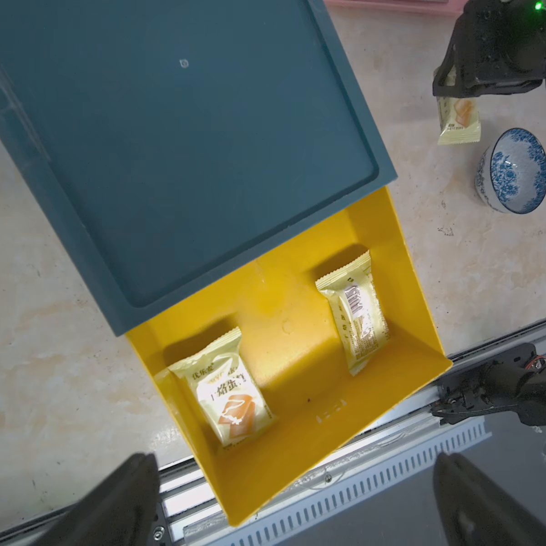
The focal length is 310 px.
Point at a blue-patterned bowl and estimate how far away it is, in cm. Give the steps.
Pixel: (513, 169)
Edge pixels: (487, 204), (542, 146)
Size in pixels = sqrt((542 - 487)**2 + (204 - 146)**2) = 80 px
Actual size ~ 12.6 cm
Depth = focal length * actual size / size in pixels = 310 * 12.6 / 80 = 48.8 cm
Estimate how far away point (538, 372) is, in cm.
39.2
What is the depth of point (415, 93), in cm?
46.0
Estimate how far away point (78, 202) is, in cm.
14.9
